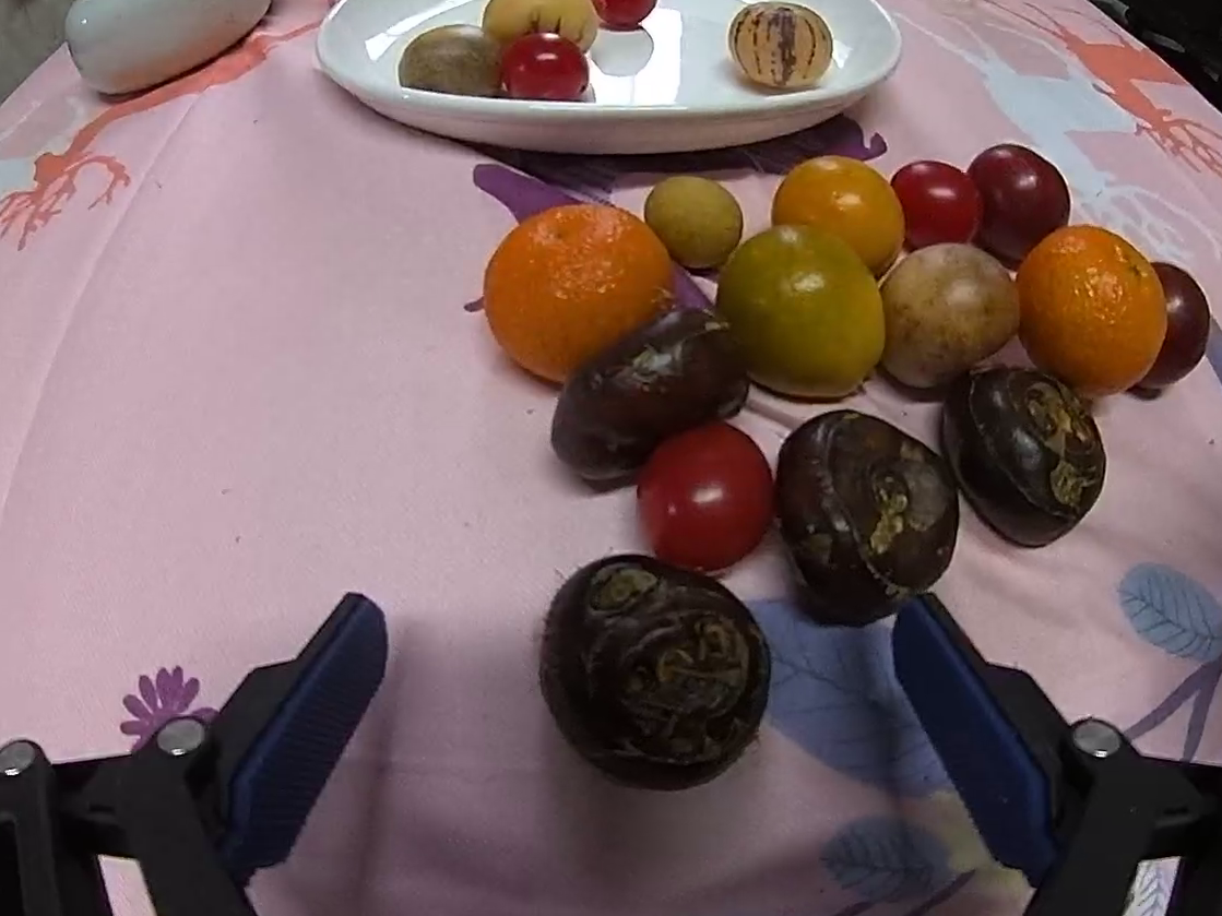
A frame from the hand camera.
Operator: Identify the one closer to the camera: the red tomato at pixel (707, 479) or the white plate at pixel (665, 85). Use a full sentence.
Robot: The red tomato at pixel (707, 479) and the white plate at pixel (665, 85) differ in depth, and the closer of them is the red tomato.
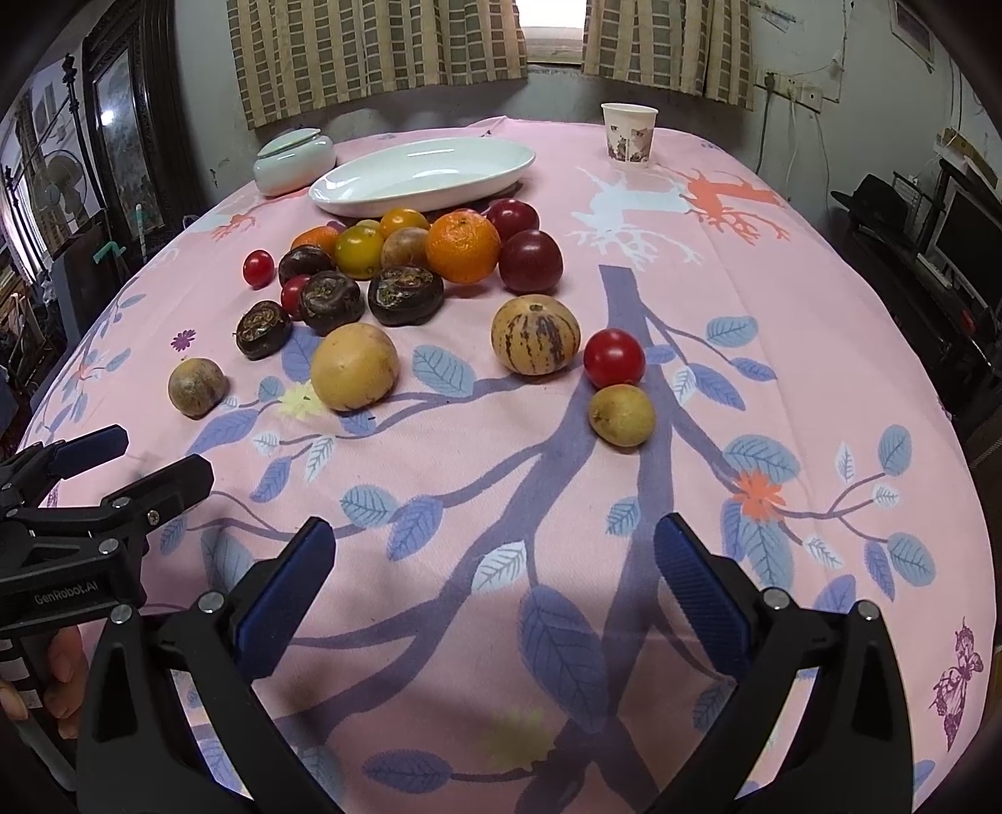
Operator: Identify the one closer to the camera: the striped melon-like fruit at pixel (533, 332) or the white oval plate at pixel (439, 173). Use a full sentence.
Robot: The striped melon-like fruit at pixel (533, 332) and the white oval plate at pixel (439, 173) differ in depth, and the closer of them is the striped melon-like fruit.
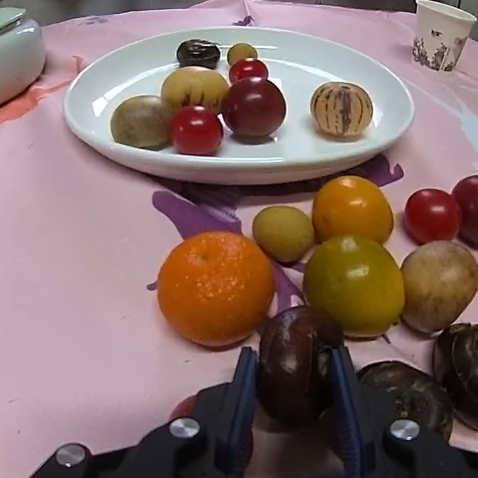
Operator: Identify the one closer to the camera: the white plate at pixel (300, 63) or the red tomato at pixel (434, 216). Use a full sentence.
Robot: The white plate at pixel (300, 63) and the red tomato at pixel (434, 216) differ in depth, and the closer of them is the red tomato.
